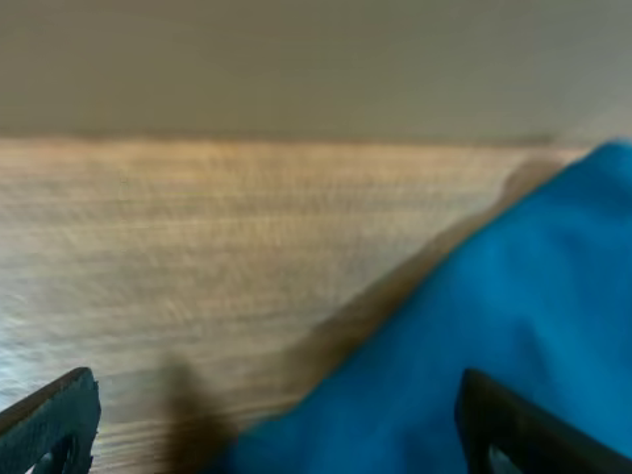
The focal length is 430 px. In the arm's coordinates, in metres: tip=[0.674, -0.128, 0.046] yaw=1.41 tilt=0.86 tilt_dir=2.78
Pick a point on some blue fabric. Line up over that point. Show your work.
Blue fabric: at (557, 304)
Going straight down, the gripper lands at: (244, 395)
Offset right in the image ≈ 0.124 m
Offset up in the image ≈ 0.034 m
Image right, in the arm's axes = (cos(yaw), sin(yaw)) = (cos(1.41), sin(1.41)) = (0.160, 0.987)
Image up, in the arm's axes = (-sin(yaw), cos(yaw)) = (-0.987, 0.160)
Move = offset right * image right + offset up * image up = 0.124 * (0.160, 0.987) + 0.034 * (-0.987, 0.160) = (-0.014, 0.128) m
Target = tip + move = (0.674, -0.128) + (-0.014, 0.128) = (0.660, 0.000) m
Distance to move = sqrt((-0.014)^2 + 0.128^2) = 0.129 m
Lined up to begin with (within 0.02 m)? 0.129 >= 0.02, so no
